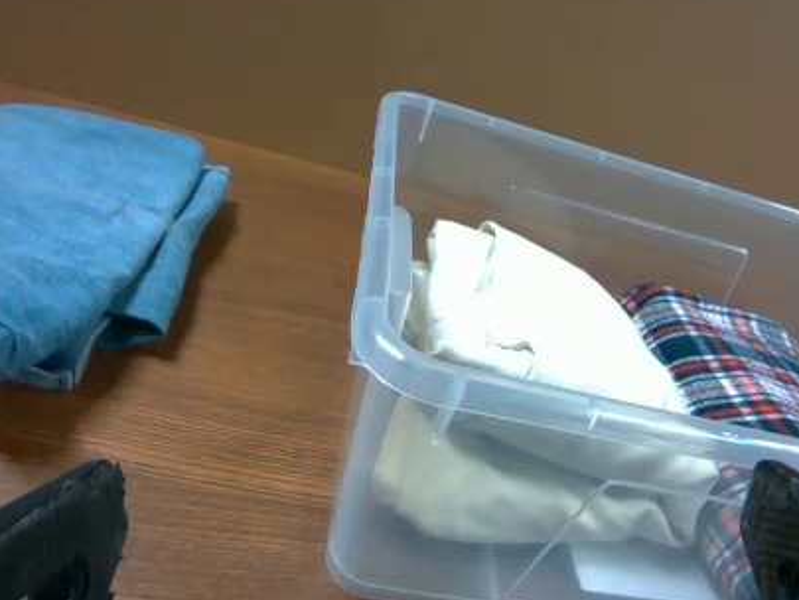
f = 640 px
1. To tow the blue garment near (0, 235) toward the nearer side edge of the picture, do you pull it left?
Yes
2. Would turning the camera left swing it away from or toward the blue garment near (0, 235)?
Toward
